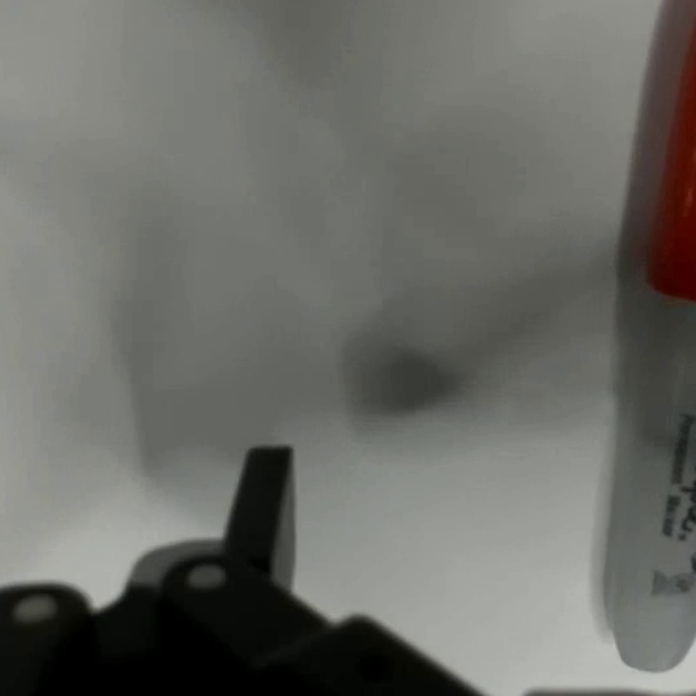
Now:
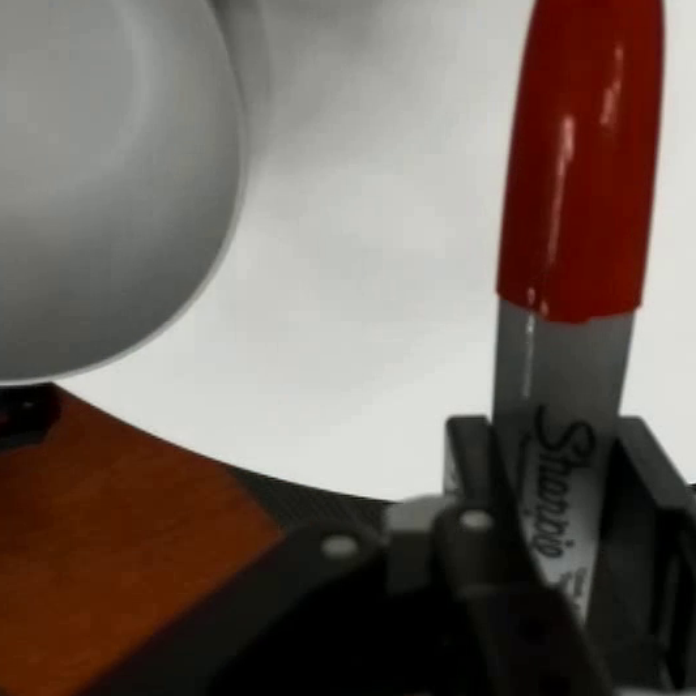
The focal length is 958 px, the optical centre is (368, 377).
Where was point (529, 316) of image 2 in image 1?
moved
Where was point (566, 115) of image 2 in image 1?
moved
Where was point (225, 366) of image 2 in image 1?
out of view
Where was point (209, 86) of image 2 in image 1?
out of view
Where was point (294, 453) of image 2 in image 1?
out of view
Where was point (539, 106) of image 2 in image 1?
moved
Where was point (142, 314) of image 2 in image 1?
out of view
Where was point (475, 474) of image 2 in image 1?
on the gripper
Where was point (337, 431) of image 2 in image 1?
out of view
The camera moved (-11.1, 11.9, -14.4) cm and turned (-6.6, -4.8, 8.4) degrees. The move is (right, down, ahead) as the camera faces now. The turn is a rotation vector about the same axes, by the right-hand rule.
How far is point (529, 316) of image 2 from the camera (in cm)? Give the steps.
In image 1: it moved, so can't triangulate
Depth ≈ 14.9 cm
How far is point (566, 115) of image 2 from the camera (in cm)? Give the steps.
In image 1: it moved, so can't triangulate
Depth ≈ 13.6 cm
